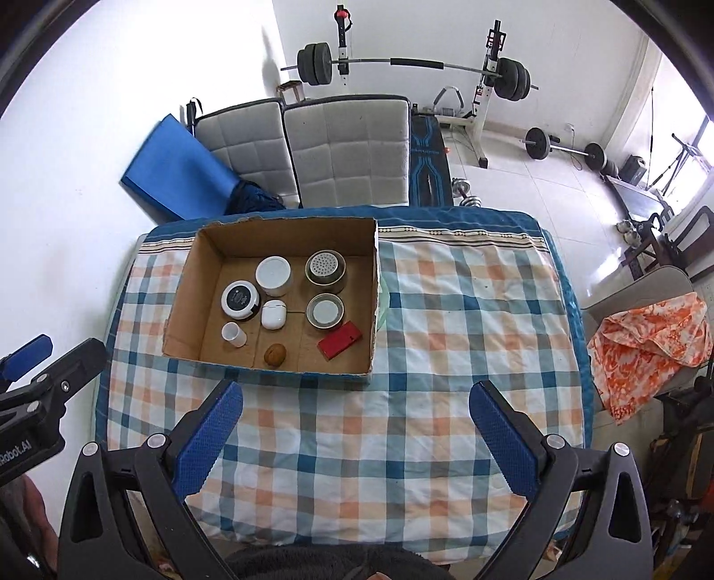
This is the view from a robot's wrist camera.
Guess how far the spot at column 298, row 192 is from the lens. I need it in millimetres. Looks like 925 mm.
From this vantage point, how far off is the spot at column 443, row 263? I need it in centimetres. About 50.4 cm.
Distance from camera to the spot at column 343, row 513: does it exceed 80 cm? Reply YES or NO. NO
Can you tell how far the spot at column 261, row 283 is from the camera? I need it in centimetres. That's 46.8 cm.
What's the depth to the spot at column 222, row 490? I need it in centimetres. Approximately 35.5 cm.
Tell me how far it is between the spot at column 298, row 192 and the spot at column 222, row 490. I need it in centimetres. approx 91.9 cm
